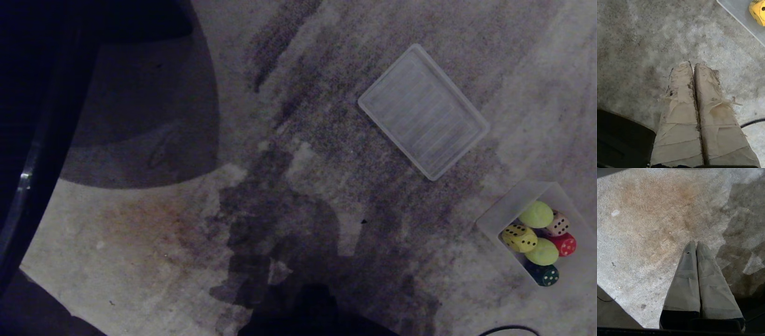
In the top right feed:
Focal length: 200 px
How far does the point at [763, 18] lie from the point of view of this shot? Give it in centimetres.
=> Around 37.6 cm
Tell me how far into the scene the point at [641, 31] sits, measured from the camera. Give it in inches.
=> Around 17.4 in
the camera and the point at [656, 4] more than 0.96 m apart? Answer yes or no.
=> No
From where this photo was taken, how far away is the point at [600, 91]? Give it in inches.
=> Around 19.8 in
